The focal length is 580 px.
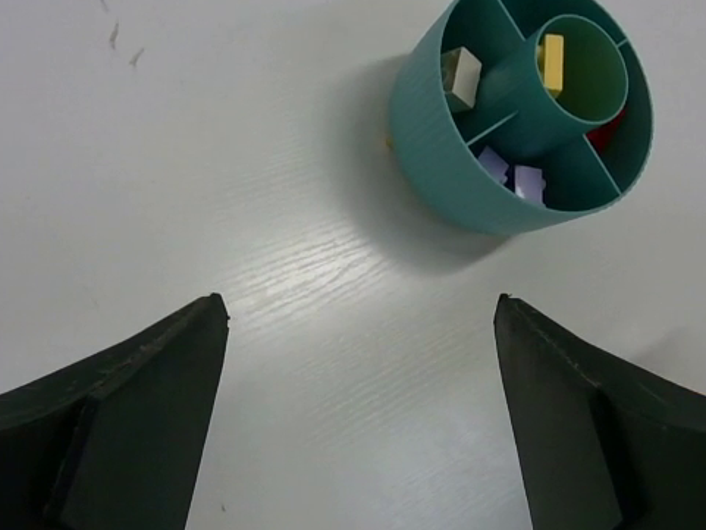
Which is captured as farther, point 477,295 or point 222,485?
point 477,295

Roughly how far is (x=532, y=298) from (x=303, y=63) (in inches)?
8.79

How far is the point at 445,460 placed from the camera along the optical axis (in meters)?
0.36

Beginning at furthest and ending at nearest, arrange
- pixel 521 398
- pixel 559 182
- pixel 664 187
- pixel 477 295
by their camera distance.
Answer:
pixel 664 187
pixel 477 295
pixel 559 182
pixel 521 398

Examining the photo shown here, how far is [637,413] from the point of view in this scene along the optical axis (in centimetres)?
7.2

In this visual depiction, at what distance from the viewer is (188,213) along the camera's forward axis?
0.33 metres

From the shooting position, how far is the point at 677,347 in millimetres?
434

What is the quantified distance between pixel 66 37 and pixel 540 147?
0.913ft

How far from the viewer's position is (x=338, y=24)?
38.5 centimetres

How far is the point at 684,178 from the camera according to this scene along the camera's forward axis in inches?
18.36

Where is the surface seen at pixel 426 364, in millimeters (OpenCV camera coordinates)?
(47, 63, 366)

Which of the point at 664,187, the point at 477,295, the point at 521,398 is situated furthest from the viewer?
the point at 664,187

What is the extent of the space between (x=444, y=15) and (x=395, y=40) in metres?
0.09

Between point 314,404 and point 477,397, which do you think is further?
point 477,397

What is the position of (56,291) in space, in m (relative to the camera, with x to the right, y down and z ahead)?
(-0.154, 0.014, 0.307)

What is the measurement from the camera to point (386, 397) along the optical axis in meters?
0.35

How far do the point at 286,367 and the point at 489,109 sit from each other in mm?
190

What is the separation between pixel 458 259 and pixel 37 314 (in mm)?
249

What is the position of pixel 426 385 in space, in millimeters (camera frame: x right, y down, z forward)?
(46, 76, 364)

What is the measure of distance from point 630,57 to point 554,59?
0.305ft

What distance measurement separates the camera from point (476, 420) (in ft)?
1.22

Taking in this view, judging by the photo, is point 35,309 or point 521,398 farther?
point 35,309

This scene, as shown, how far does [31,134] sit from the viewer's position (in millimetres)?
315
